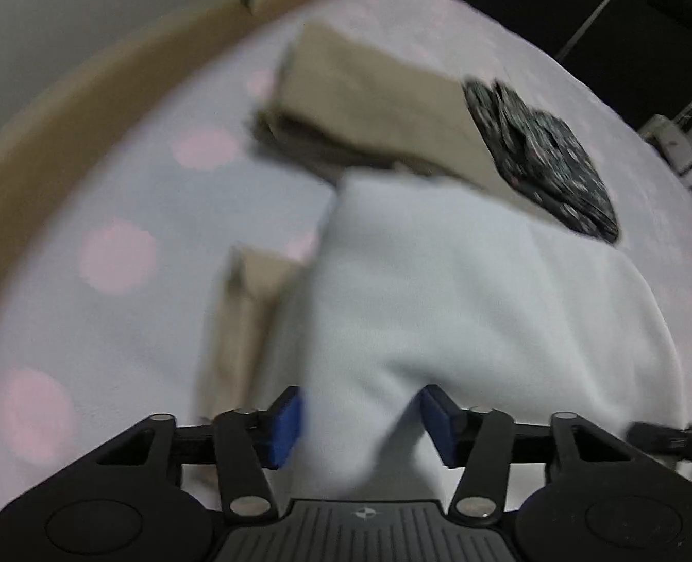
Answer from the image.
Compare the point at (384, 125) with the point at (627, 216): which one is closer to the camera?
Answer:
The point at (384, 125).
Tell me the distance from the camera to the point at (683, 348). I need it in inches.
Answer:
About 19.6 in.
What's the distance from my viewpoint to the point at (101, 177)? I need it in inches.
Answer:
About 12.1 in.
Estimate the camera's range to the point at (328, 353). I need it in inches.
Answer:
About 5.9 in.
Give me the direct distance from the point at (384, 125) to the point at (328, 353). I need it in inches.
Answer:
About 10.4 in.
